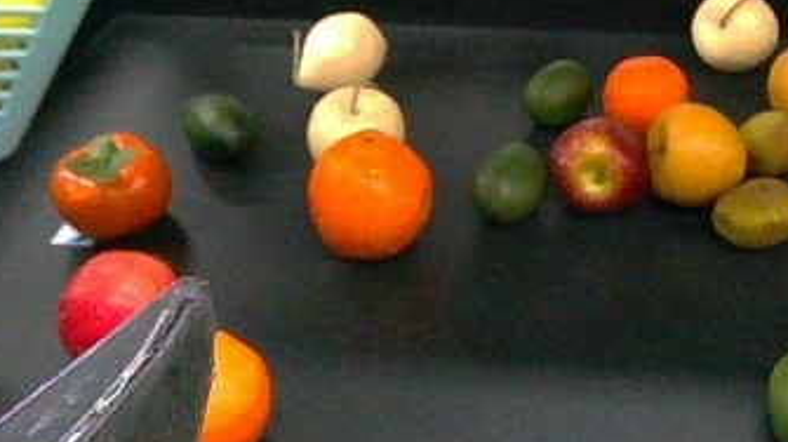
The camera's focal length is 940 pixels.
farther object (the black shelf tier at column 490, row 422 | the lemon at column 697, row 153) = lemon
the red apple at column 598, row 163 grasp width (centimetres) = 8
